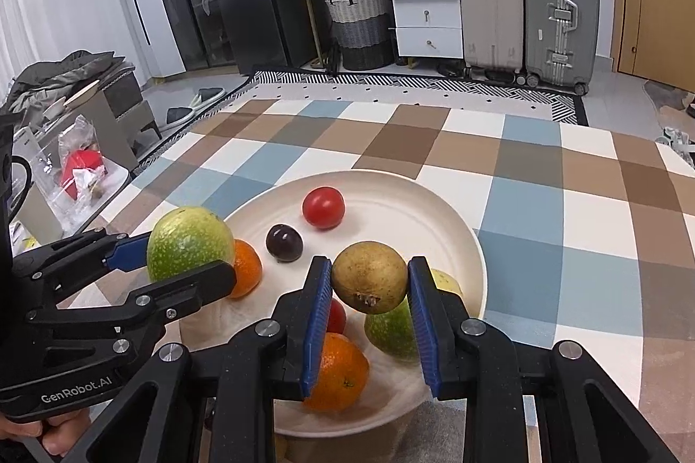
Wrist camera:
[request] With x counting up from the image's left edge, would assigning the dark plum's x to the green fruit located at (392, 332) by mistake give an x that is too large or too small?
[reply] too small
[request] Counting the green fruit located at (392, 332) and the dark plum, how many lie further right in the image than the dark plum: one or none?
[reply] one
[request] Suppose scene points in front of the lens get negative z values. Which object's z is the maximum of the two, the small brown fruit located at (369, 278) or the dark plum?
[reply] the small brown fruit
